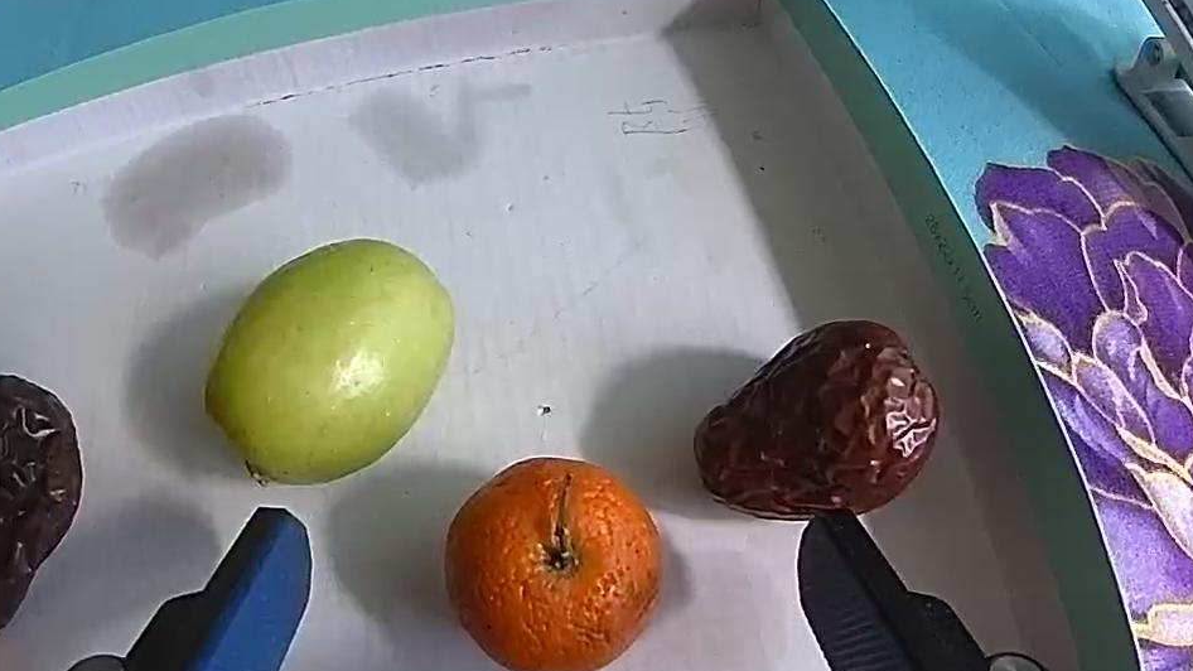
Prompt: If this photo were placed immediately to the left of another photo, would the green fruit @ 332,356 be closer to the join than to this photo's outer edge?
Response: no

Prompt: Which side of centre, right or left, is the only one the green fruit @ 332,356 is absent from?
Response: right

